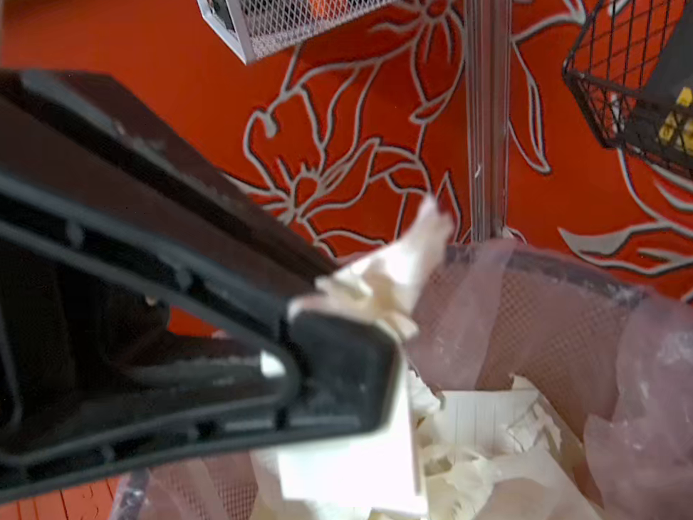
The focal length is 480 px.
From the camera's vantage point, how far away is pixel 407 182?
62.8cm

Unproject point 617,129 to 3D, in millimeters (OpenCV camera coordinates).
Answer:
(147, -65, 276)

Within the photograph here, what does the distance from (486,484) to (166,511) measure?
14.2 cm

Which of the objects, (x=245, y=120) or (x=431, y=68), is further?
(x=431, y=68)

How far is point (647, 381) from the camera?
0.626ft

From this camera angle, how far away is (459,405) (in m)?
0.265

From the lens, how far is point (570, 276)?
21.9 cm

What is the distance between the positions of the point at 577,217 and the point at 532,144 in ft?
0.312

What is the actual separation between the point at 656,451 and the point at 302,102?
1.439 feet

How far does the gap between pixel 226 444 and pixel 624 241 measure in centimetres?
52.7

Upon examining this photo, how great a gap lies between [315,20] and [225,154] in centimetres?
20.8

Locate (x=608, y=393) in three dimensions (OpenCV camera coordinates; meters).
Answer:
(0.115, 0.056, 0.213)

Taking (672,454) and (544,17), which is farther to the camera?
(544,17)

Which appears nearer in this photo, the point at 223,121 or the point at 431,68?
the point at 223,121

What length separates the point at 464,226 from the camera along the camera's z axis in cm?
70.7

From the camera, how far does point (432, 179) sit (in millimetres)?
644

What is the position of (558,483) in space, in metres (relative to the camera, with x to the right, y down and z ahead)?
(0.096, 0.095, 0.215)

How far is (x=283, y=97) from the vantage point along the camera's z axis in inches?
20.17

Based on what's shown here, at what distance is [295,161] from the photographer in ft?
1.806

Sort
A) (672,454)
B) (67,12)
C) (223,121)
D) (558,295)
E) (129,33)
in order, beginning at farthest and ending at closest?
(223,121) > (129,33) > (67,12) > (558,295) > (672,454)

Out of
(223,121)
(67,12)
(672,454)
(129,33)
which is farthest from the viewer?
(223,121)

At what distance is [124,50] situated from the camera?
0.431 meters

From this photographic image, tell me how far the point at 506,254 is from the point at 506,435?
8.8cm
